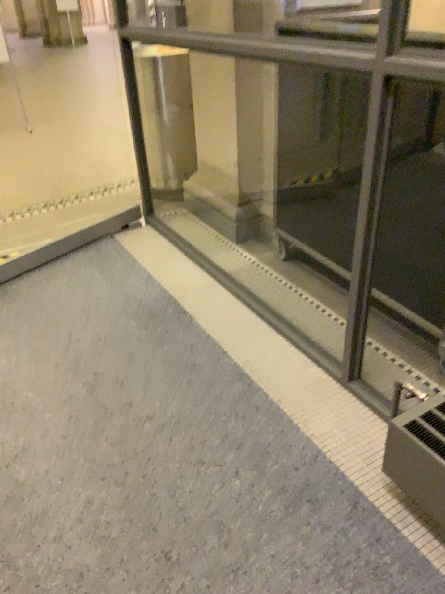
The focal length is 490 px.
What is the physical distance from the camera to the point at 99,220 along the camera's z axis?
3160mm

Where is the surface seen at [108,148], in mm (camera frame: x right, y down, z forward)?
(-1084, -1367, 4730)

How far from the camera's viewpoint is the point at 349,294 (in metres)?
1.75

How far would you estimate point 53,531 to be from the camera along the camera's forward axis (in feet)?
4.64

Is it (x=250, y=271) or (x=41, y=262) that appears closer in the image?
(x=250, y=271)

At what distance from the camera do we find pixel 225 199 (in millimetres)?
3080

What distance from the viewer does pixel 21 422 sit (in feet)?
5.85

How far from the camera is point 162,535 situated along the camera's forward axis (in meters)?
1.39

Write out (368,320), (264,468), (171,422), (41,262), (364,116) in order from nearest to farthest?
1. (264,468)
2. (171,422)
3. (364,116)
4. (368,320)
5. (41,262)

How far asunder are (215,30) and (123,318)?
169 centimetres

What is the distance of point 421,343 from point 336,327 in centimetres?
35

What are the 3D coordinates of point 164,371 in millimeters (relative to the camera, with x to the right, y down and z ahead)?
(-229, 324, 1972)

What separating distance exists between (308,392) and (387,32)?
3.93 ft

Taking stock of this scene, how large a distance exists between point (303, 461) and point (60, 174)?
11.2 feet

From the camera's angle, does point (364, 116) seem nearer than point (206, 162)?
Yes

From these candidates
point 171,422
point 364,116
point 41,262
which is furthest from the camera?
point 41,262

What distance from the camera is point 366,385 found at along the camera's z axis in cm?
184

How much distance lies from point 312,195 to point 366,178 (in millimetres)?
819

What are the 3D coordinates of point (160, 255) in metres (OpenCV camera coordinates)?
(-0.35, -0.20, 2.81)

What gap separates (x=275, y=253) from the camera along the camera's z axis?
2.81 meters

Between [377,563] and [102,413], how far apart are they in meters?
1.02

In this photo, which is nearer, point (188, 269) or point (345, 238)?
point (345, 238)

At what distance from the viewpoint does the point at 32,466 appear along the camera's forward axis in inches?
63.6
